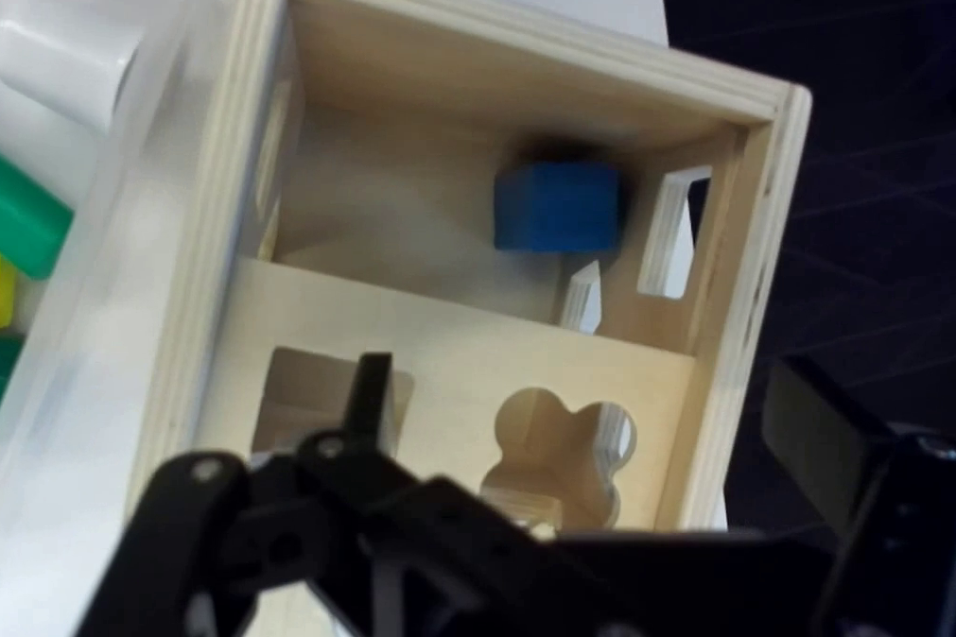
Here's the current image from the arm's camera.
(1) What width must the gripper clear to close on the blue block at (561, 205)?
Solution: 3.1 centimeters
(2) I'd like the distance from the camera to the blue block at (561, 205).
Solution: 24.2 centimeters
